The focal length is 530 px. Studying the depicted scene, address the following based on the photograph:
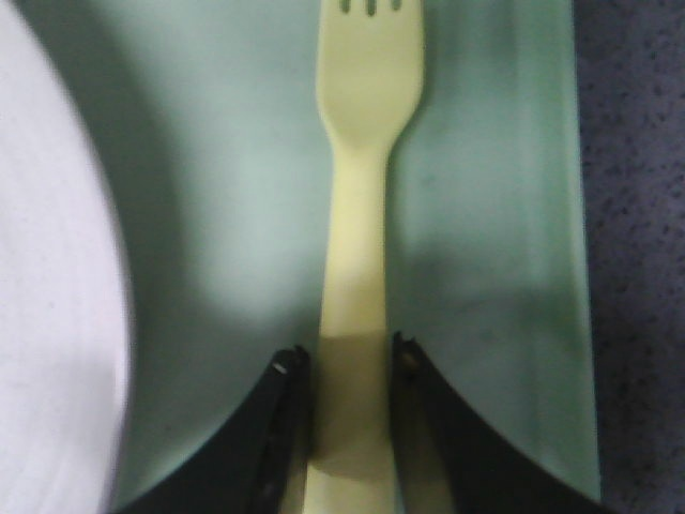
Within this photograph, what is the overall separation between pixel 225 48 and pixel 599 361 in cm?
12.0

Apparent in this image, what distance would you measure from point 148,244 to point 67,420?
0.146ft

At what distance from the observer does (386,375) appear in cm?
9.8

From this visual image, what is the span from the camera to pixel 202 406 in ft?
0.433

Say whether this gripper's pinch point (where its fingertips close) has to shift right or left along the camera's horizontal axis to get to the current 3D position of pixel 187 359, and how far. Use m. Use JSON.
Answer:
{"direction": "left", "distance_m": 0.041}

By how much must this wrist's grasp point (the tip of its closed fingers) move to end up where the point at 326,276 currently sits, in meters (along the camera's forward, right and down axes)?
(0.006, -0.006, -0.024)

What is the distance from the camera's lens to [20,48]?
0.340 ft

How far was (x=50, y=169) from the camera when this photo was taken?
116 mm

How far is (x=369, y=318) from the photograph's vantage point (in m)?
0.115

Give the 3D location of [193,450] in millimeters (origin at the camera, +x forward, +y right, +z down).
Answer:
(132, -36, 51)

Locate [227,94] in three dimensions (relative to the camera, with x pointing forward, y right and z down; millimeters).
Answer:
(129, -27, -37)

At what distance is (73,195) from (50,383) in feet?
0.153

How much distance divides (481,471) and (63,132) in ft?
0.320

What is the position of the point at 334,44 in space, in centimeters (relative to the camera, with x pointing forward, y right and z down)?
(12.5, -0.1, -4.7)

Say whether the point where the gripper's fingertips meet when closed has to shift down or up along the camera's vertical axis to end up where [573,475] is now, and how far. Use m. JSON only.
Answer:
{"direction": "down", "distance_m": 0.022}

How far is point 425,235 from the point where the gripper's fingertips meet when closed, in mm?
41

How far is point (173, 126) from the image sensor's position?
130 mm

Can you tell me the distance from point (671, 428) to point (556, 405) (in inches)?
1.26

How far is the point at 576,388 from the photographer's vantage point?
12.3cm

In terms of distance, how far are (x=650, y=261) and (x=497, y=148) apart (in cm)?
4.7

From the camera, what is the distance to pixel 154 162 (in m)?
0.130

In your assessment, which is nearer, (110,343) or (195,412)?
(110,343)

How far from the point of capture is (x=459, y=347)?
130mm

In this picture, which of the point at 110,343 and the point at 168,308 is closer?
the point at 110,343
